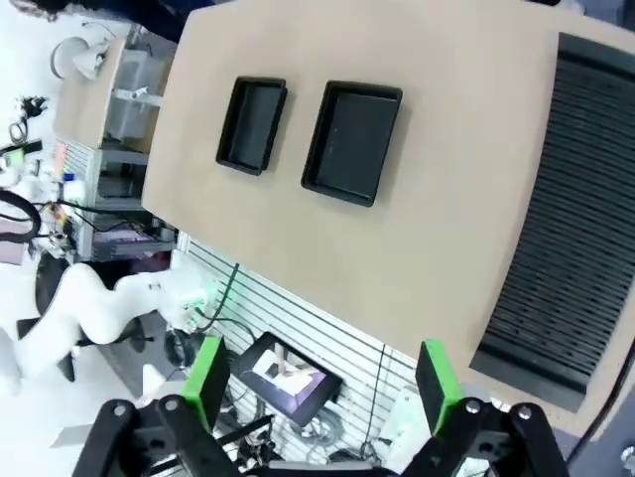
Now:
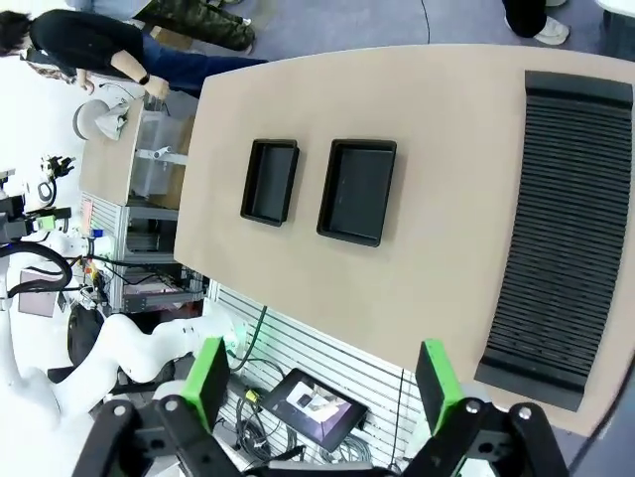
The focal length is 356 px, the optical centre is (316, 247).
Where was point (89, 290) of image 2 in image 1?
[59, 237]
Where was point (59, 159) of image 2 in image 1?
[32, 99]
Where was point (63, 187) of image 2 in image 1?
[36, 128]
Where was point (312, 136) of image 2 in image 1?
[303, 77]
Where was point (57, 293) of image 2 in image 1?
[26, 244]
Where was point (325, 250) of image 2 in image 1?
[310, 207]
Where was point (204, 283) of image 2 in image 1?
[176, 233]
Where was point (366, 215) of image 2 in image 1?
[359, 169]
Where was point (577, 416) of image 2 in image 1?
[576, 418]
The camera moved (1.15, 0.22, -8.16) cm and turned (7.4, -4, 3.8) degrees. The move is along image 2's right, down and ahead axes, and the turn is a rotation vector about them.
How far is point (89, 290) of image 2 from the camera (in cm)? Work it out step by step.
Same point in image 1: (59, 237)
Lens distortion: too large to triangulate
Estimated depth ≈ 192.7 cm
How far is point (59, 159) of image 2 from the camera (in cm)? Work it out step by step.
Same point in image 1: (32, 99)
Lens distortion: too large to triangulate
Estimated depth ≈ 169.0 cm
